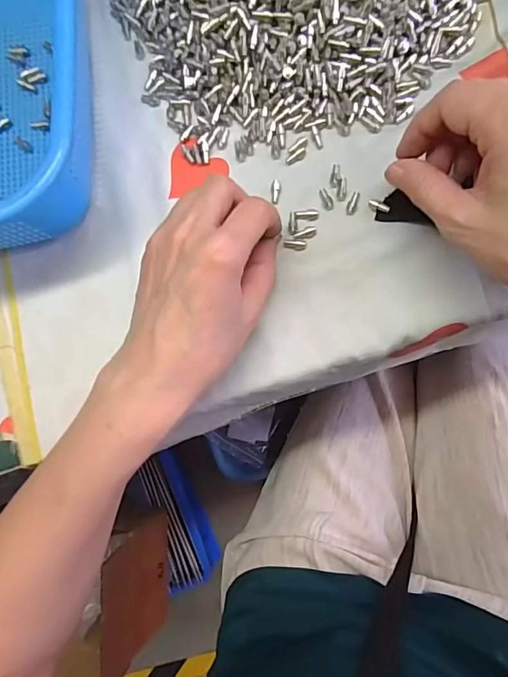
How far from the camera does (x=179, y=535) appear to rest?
0.91m

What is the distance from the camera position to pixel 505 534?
374mm

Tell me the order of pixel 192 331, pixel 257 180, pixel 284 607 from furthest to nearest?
pixel 284 607
pixel 257 180
pixel 192 331

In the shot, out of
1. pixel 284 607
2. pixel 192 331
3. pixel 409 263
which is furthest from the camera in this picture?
pixel 284 607

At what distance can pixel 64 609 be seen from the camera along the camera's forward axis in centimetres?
24.2

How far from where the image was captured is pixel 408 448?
46.9 centimetres

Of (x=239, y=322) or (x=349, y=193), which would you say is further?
(x=349, y=193)

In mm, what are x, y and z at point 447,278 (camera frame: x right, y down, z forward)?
(106, -33, 244)

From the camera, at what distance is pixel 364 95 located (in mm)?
271

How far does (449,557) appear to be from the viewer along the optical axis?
1.302 feet

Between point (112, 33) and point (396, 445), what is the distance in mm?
425

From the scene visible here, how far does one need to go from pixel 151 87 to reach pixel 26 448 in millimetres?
246

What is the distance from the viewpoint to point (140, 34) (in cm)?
30.9

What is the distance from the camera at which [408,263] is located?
0.826 ft

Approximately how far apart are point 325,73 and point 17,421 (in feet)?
0.94

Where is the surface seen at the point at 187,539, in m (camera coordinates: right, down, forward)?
(-0.135, 0.411, 0.906)

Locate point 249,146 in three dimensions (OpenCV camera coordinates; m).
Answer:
(-0.003, -0.119, 0.284)

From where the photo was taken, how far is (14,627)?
22.8cm

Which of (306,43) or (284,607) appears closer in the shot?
(306,43)

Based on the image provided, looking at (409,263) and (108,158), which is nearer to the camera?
(409,263)

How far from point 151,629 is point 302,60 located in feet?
2.61

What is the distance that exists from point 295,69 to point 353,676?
402 mm

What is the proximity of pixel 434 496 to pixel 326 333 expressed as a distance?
263 mm
